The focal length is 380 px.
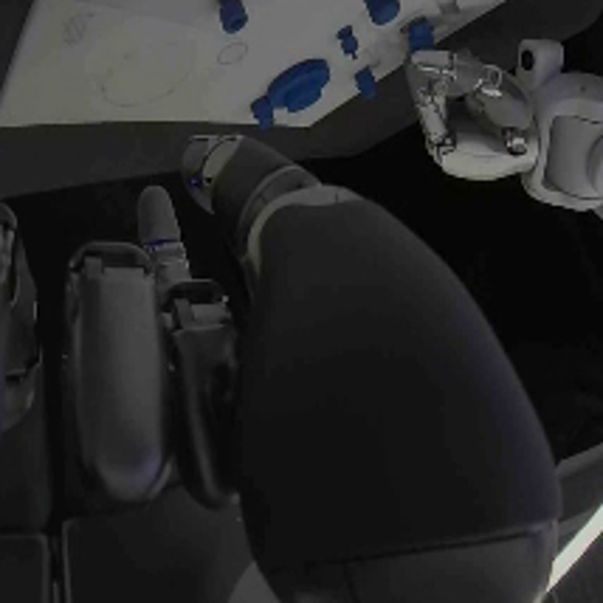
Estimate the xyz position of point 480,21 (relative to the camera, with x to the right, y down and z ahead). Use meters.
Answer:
(0.216, -0.252, 0.365)

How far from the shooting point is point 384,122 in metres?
0.69

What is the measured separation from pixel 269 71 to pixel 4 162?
0.22 metres

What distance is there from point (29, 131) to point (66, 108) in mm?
36

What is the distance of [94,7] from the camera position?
0.14 metres

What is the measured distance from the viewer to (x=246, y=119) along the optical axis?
0.36 meters

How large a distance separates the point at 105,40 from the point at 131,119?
0.318 ft

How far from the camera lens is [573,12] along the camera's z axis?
0.44 m

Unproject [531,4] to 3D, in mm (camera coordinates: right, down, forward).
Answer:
(295, -281, 363)

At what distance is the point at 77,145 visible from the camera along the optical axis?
10.03 inches

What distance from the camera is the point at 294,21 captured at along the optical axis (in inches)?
9.12

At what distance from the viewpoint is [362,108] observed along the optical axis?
0.53 m

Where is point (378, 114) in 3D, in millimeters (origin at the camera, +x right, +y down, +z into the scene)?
(138, -255, 612)

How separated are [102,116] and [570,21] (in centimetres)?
70.2

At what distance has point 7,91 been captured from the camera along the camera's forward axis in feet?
0.50

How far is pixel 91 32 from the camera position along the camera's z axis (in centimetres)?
15.1
